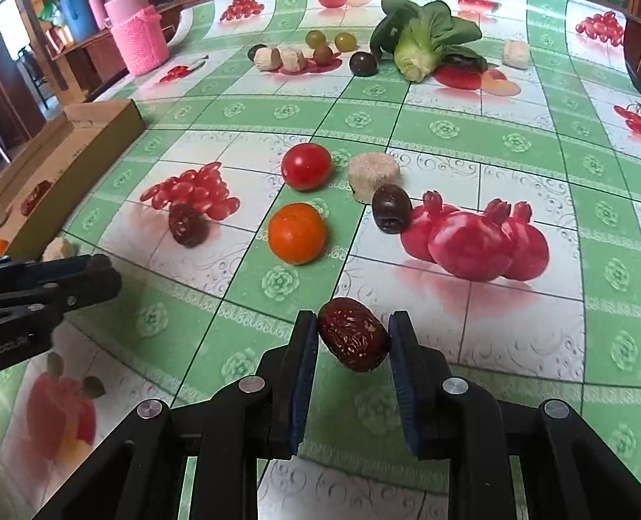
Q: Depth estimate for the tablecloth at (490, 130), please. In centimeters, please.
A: It's 22.4 centimeters away.
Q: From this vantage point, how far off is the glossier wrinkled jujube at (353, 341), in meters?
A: The glossier wrinkled jujube at (353, 341) sits about 0.111 meters away.
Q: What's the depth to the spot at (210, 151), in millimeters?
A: Approximately 258 millimeters.
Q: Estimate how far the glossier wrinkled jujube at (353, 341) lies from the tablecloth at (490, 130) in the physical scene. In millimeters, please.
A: roughly 207 millimeters
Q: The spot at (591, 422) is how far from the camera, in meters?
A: 0.107 meters, roughly.
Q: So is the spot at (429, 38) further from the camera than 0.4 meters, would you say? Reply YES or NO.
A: NO.
